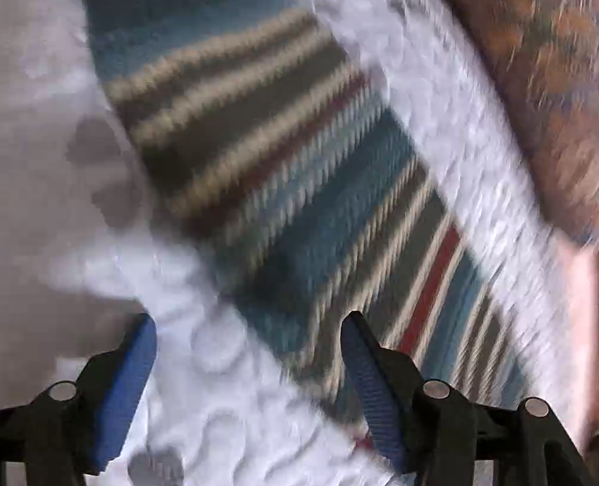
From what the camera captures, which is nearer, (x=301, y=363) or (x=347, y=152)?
(x=301, y=363)

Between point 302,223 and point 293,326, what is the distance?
4.1 centimetres

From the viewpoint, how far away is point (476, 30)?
1.108ft

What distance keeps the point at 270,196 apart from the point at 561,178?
1.187 ft

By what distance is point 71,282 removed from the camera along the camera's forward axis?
0.10 m

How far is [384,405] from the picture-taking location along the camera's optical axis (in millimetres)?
82

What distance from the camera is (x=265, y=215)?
0.460ft

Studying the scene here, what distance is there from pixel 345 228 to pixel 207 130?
73mm

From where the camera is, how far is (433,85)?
260mm

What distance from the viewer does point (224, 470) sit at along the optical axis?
0.381 feet

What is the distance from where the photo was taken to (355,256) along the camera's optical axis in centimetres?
16.4

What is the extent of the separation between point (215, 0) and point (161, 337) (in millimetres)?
155

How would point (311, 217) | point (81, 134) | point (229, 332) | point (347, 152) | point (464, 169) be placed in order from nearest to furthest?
1. point (81, 134)
2. point (229, 332)
3. point (311, 217)
4. point (347, 152)
5. point (464, 169)

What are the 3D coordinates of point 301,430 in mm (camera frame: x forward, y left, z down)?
(140, -3, 79)

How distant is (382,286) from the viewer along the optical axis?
0.565 ft

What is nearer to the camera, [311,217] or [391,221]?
[311,217]

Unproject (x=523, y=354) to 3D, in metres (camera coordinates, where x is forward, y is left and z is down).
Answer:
(0.301, -0.223, 0.110)

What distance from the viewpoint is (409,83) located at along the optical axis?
9.32 inches

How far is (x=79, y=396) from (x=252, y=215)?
0.09 meters

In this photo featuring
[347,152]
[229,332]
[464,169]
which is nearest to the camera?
[229,332]

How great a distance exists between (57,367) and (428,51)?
331 mm

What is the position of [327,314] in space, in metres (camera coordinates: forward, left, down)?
(0.151, -0.012, 0.030)
